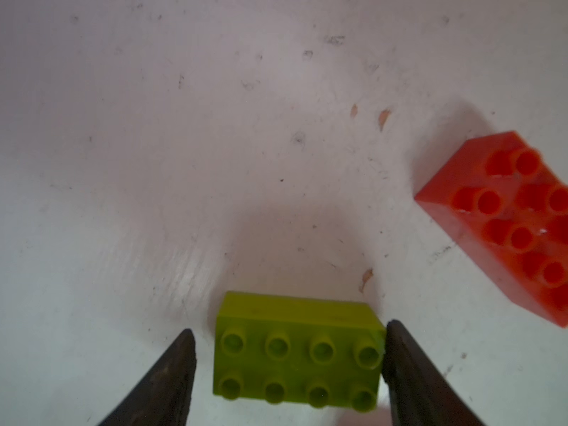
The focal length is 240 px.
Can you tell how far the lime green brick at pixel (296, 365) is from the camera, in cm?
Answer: 8.8cm
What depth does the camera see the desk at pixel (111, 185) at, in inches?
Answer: 3.8in
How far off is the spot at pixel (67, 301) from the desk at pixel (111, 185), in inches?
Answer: 2.1in
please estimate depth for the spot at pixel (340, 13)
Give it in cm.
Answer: 9.3cm
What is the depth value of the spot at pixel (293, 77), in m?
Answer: 0.095m
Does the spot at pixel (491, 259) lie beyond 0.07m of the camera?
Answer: yes
